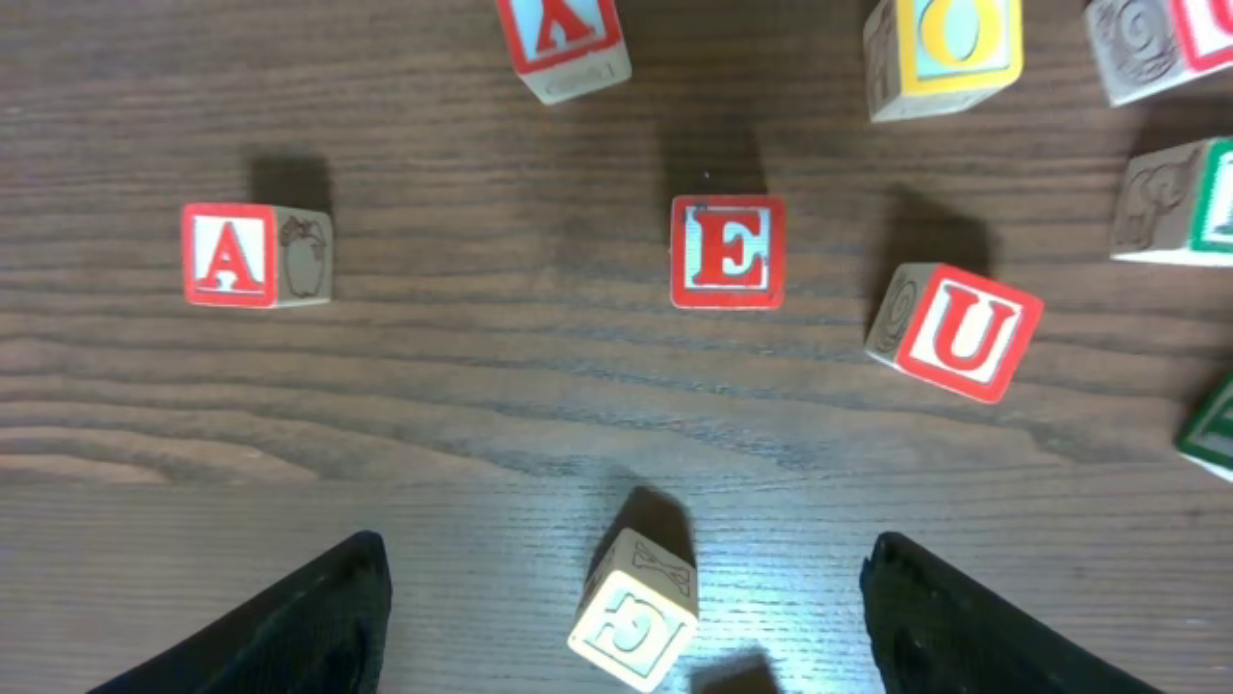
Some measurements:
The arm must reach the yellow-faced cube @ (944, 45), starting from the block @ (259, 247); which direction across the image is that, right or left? Right.
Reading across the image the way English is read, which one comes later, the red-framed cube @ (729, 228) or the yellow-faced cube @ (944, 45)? The yellow-faced cube.
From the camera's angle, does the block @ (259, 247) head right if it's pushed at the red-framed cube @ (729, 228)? Yes.
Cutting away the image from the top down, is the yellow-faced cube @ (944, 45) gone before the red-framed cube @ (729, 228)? Yes.
